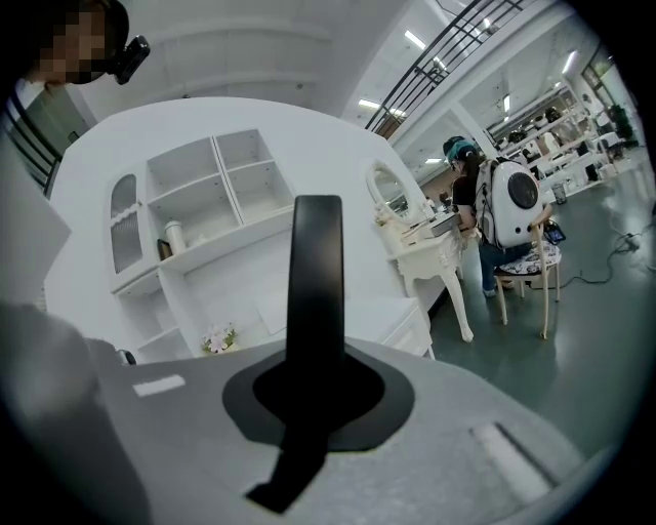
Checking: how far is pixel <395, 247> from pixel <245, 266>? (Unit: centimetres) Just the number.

102.3

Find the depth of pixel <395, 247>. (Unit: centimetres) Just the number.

111.3

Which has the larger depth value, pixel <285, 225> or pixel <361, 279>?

pixel <361, 279>

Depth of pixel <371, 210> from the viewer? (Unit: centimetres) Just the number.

121.6

